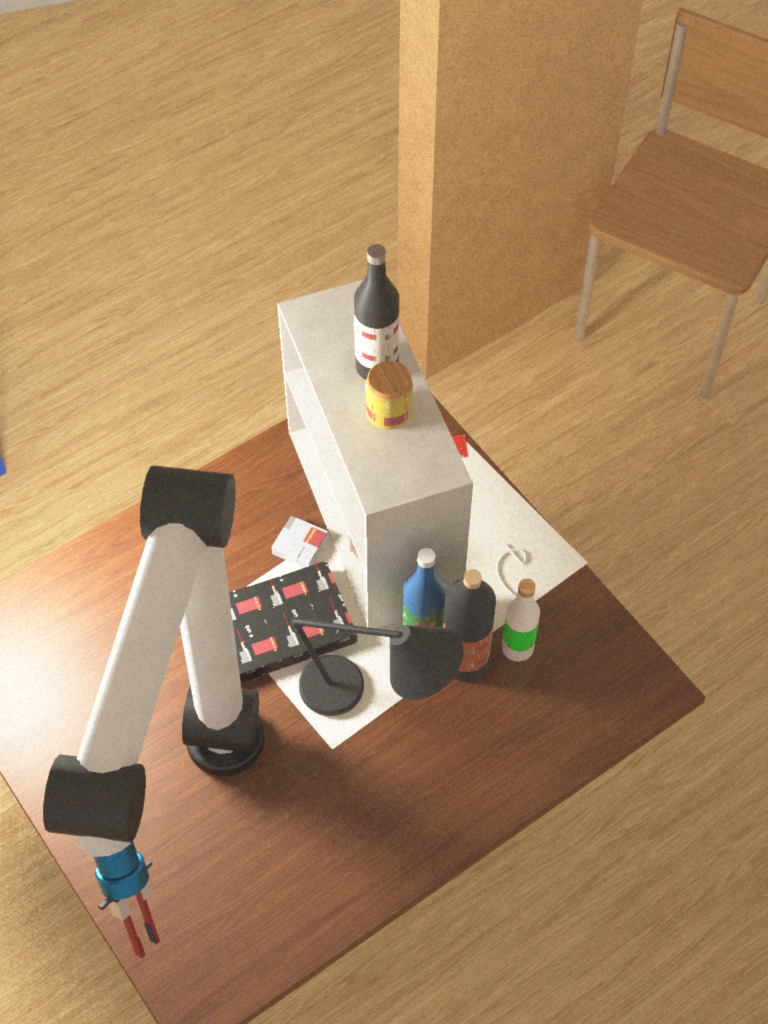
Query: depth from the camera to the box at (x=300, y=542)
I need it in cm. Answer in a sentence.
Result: The box at (x=300, y=542) is at a depth of 307 centimetres.
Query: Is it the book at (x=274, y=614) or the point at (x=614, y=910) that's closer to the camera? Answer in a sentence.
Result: Between the book at (x=274, y=614) and the point at (x=614, y=910), the one more in the foreground is the book at (x=274, y=614).
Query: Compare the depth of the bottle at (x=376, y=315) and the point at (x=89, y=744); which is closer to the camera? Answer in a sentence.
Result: Out of the bottle at (x=376, y=315) and the point at (x=89, y=744), closest to the camera is the point at (x=89, y=744).
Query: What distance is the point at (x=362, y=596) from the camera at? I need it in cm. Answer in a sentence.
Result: The camera depth at the point at (x=362, y=596) is 303 centimetres.
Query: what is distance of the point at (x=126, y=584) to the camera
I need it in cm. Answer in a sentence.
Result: The camera depth at the point at (x=126, y=584) is 306 centimetres.
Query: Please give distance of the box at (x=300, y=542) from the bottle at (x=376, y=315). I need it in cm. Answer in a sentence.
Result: From the box at (x=300, y=542) to the bottle at (x=376, y=315) it is 59 centimetres.
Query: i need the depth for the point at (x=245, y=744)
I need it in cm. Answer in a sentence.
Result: In camera coordinates, the point at (x=245, y=744) has a depth of 276 centimetres.
